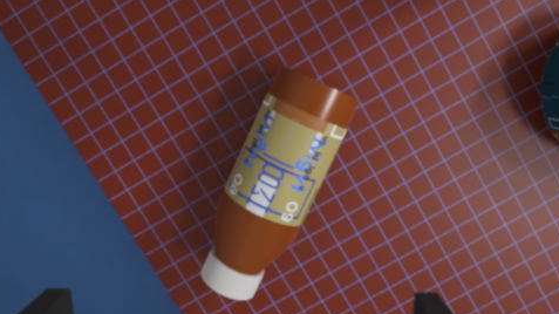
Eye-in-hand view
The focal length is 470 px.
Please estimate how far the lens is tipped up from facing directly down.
Roughly 10°
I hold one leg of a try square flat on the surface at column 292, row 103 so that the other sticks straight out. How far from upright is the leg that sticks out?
Roughly 26°
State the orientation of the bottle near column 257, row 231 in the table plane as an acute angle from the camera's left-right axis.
Roughly 65°
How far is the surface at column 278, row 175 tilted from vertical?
Roughly 86°
